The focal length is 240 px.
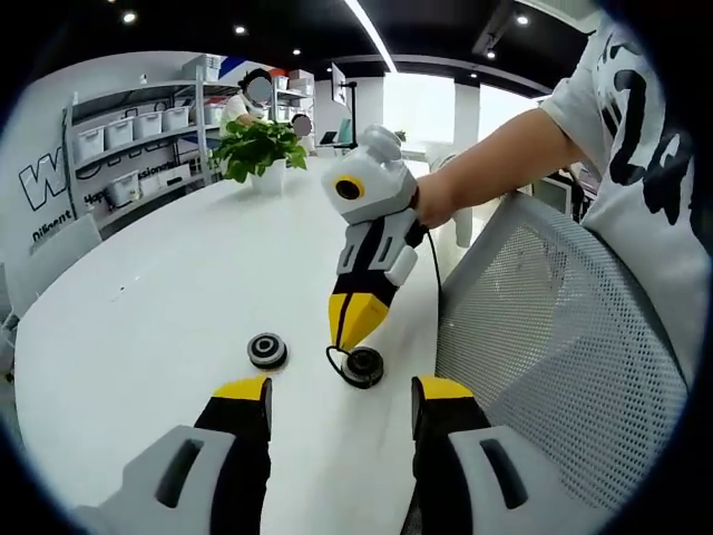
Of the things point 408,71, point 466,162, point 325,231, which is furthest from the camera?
point 408,71

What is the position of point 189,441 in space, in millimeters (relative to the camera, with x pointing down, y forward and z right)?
(53, 45, -50)

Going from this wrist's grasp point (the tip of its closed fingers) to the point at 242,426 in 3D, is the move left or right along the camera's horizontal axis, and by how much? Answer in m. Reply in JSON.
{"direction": "left", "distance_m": 0.042}

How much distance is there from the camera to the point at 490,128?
390.9cm

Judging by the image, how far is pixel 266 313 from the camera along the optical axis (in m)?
0.299

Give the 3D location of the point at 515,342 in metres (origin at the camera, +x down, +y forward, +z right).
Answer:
(0.074, 0.192, 0.168)

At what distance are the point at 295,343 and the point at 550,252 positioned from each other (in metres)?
0.303

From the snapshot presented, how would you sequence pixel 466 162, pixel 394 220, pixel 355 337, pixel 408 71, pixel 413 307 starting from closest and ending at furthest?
pixel 355 337, pixel 394 220, pixel 466 162, pixel 413 307, pixel 408 71

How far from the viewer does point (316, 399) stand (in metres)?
0.201

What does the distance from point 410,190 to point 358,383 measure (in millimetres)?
189

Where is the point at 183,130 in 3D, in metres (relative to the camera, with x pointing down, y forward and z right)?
(-1.339, 1.520, -1.612)

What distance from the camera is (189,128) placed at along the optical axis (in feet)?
5.172

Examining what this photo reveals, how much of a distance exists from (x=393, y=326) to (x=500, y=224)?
19.9 centimetres

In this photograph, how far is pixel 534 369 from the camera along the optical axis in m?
0.157

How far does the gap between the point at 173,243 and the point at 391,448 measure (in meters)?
0.647

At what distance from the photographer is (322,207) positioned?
0.657m

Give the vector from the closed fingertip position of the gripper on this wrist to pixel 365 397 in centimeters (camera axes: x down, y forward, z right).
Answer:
(6.3, 8.9, 1.0)

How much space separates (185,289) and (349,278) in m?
0.314

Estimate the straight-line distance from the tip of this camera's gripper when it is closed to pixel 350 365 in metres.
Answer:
0.108

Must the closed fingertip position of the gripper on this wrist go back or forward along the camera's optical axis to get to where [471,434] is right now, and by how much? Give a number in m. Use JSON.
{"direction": "back", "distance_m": 0.060}

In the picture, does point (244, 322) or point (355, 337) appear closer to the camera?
point (355, 337)

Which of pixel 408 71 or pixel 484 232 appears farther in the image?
pixel 408 71

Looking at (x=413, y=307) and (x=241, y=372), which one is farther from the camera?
(x=413, y=307)

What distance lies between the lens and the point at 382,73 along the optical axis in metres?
4.029

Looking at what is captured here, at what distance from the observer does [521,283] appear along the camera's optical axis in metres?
0.213

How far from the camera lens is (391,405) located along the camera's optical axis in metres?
0.196

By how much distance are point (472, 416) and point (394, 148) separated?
0.649ft
